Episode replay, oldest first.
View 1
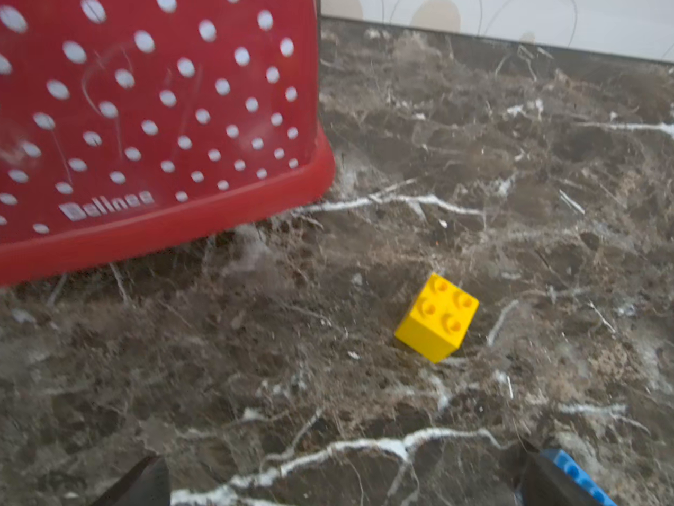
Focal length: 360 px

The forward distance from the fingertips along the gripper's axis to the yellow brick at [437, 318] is 106 millimeters.
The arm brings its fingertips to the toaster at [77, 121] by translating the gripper 111 millimeters to the left, 75 millimeters up and 96 millimeters forward.
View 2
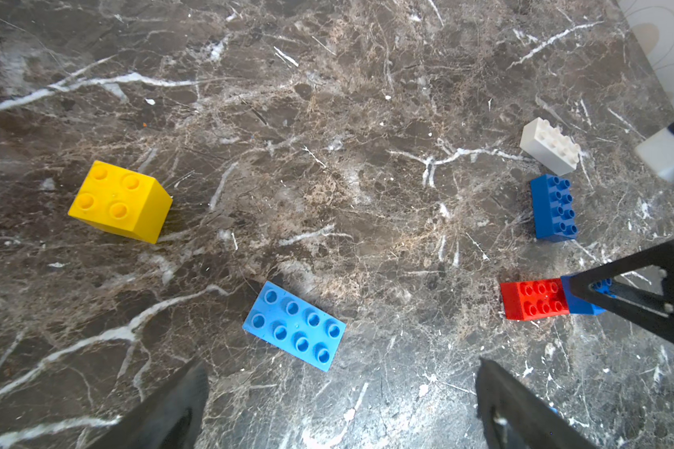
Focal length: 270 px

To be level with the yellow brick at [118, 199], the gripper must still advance 77 millimeters.
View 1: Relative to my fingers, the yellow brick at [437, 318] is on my right.
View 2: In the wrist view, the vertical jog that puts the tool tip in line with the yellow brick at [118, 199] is 31 millimeters up.
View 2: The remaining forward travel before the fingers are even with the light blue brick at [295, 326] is 70 millimeters.
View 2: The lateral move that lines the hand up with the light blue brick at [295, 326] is 31 millimeters to the left.
